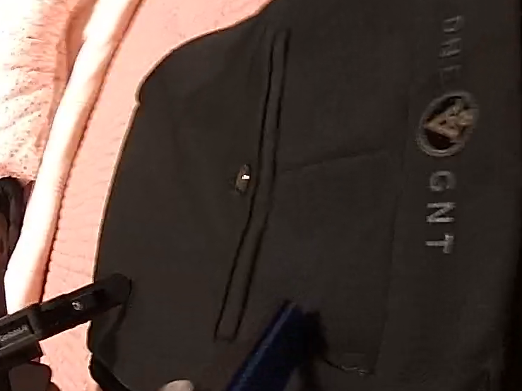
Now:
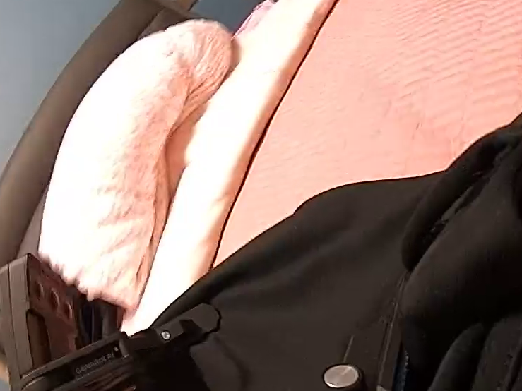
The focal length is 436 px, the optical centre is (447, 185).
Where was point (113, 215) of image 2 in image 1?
[17, 89]
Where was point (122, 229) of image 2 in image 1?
[25, 101]
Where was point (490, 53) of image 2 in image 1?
out of view
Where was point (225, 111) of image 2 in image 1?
out of view
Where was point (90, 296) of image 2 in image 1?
out of view
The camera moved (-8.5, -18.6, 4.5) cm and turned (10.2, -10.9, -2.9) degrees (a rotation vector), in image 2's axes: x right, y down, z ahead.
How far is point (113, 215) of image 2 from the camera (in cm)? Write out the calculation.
Same point in image 1: (17, 89)
Lens distortion: too large to triangulate
Estimated depth ≈ 68.7 cm
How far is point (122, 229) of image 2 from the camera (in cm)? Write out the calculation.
Same point in image 1: (25, 101)
Lens distortion: too large to triangulate
Estimated depth ≈ 69.8 cm
